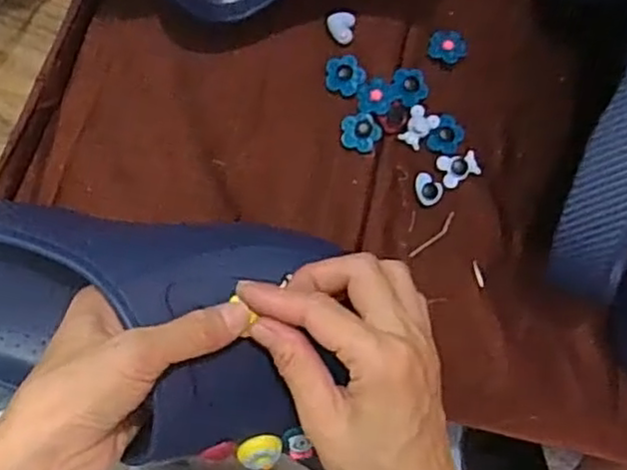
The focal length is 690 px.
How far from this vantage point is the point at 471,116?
47.1 centimetres

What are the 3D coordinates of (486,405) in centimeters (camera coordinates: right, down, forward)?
(11.5, 11.3, 46.2)

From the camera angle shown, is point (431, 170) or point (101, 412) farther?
point (431, 170)

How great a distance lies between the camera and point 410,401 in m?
0.296

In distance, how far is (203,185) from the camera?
0.424 m

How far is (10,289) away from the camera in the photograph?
369 mm

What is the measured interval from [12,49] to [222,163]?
0.466 feet

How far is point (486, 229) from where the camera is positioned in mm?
461

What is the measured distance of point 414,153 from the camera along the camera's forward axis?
45.3cm

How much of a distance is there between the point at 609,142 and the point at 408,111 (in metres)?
0.123

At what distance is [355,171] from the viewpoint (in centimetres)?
44.4

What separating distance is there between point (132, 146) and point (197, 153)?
39 mm

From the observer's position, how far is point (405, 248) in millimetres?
448

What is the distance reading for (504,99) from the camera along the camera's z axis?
1.544ft

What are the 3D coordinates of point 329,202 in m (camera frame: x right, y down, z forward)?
(0.010, -0.021, 0.439)

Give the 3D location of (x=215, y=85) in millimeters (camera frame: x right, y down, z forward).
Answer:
(-62, -94, 432)

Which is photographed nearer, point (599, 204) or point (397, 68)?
point (599, 204)

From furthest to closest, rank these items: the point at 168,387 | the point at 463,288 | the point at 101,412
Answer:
the point at 463,288 > the point at 168,387 > the point at 101,412

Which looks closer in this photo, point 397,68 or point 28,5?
point 28,5

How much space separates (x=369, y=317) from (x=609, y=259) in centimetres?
15.4

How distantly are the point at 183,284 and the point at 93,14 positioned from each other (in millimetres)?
196

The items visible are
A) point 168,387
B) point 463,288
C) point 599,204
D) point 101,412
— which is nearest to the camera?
point 101,412

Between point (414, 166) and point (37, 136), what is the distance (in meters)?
0.234
